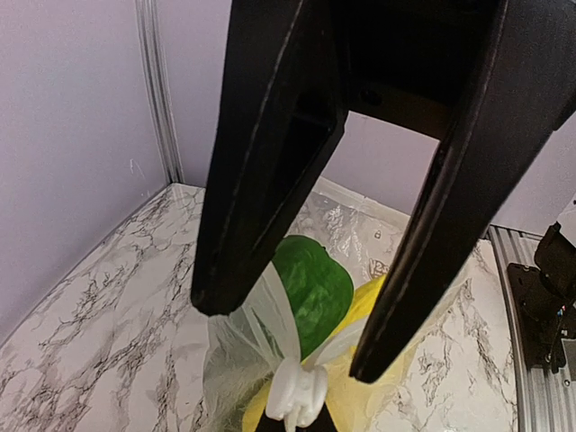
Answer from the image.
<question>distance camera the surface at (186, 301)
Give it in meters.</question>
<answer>It's roughly 0.403 m from the lens.</answer>
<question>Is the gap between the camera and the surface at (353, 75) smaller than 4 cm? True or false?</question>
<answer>false</answer>
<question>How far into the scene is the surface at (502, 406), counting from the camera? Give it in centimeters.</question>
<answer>25.0 cm or so.</answer>
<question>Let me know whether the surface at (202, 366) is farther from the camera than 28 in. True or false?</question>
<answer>false</answer>
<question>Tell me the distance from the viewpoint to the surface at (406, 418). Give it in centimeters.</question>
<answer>Close to 26.1 cm.</answer>
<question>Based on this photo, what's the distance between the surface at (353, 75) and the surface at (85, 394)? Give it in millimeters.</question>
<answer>roughly 419 mm</answer>
